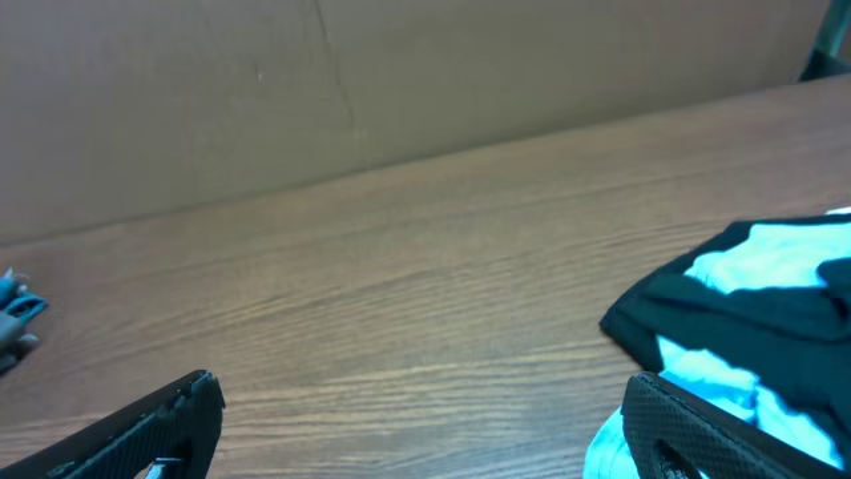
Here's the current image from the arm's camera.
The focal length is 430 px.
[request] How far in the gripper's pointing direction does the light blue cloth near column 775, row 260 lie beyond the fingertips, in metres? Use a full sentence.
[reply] Along the tool axis, the light blue cloth near column 775, row 260 sits beyond the tool tip by 0.231 metres.
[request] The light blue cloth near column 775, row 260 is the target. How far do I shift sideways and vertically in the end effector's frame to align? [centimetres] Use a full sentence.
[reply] The in-plane displacement from the gripper axis to the light blue cloth near column 775, row 260 amounts to 27.9 centimetres to the right and 8.5 centimetres down.
